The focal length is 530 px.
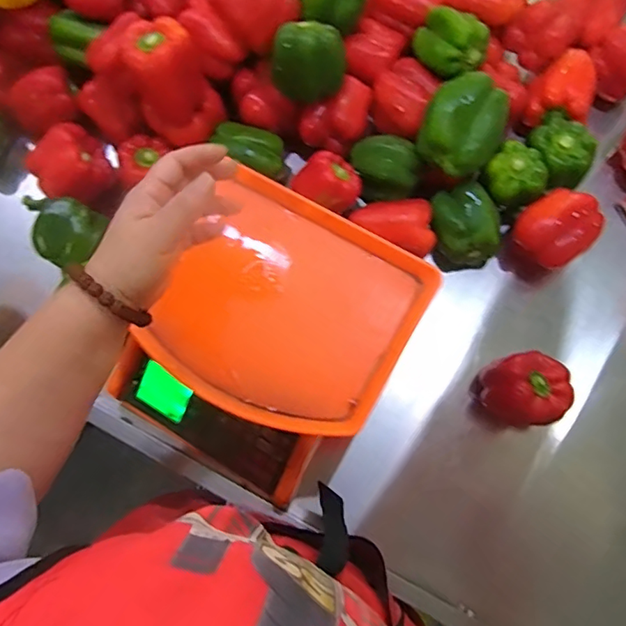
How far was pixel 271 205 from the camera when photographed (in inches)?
21.33

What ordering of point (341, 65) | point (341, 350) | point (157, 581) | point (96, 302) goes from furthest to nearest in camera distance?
1. point (341, 65)
2. point (341, 350)
3. point (96, 302)
4. point (157, 581)

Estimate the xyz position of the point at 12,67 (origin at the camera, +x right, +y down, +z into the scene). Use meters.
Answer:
(-0.400, -0.328, 0.700)

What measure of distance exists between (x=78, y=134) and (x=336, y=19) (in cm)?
34.4

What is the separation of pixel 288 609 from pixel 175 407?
0.346 m

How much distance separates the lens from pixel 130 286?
379 mm

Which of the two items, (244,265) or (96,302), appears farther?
(244,265)

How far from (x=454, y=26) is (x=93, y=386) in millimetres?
541

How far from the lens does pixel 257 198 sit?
1.760 ft

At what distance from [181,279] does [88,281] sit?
150 mm

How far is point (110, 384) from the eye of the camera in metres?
0.572

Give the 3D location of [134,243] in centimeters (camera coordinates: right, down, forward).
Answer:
(-12.5, -4.9, 36.8)

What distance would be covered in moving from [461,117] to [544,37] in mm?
181

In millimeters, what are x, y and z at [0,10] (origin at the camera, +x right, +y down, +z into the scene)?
(-386, -373, 646)

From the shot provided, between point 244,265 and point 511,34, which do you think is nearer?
point 244,265

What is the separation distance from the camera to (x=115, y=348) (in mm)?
400

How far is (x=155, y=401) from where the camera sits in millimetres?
575

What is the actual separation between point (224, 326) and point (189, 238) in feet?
0.357

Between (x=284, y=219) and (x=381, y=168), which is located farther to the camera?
(x=381, y=168)

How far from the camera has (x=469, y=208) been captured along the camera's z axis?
1.997ft

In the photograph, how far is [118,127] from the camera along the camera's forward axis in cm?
65.9

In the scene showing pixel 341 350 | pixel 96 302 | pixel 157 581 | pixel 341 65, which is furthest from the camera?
pixel 341 65

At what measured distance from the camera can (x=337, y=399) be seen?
19.71 inches
